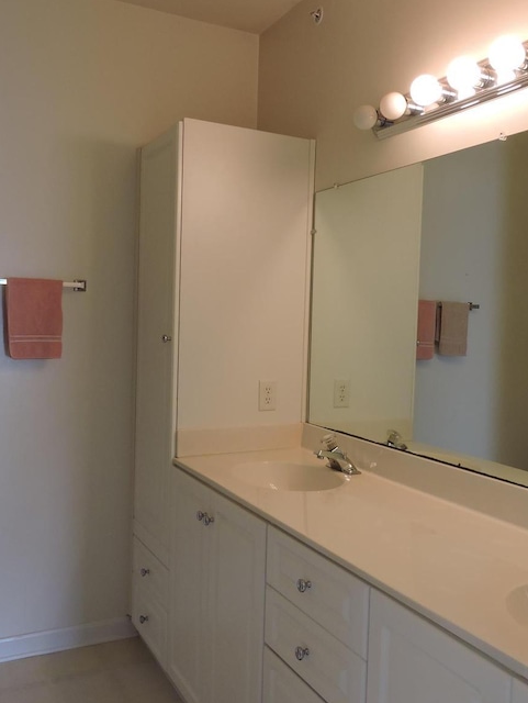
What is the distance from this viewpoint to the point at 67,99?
8.41 feet

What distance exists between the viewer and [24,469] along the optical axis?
8.44 feet

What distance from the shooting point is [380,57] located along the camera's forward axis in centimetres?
212

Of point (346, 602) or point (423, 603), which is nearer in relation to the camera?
point (423, 603)

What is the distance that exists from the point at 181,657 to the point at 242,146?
173 centimetres

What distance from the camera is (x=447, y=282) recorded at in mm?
1887

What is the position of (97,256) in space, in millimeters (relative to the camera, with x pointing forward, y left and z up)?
(2646, 653, 373)

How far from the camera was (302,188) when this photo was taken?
97.2 inches

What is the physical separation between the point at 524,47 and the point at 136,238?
1.64 meters

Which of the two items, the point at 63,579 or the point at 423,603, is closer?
the point at 423,603

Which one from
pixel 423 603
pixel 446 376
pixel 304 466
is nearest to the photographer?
pixel 423 603

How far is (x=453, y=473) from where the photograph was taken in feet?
5.90

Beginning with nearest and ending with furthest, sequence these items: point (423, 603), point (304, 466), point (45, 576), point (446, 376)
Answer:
point (423, 603) < point (446, 376) < point (304, 466) < point (45, 576)

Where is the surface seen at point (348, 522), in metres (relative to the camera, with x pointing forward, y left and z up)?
(1.62, -0.21, -0.41)

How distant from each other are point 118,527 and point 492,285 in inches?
70.6

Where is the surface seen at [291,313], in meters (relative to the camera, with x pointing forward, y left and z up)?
(2.47, -0.10, 0.14)

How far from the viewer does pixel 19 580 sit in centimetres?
259

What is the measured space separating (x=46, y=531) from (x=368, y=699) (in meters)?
1.69

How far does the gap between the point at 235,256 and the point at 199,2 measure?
1.07 m

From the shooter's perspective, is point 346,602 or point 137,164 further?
point 137,164

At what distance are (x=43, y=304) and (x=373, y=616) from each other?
171 cm

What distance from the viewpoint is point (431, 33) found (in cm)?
190

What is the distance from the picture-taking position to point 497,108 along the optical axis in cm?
167
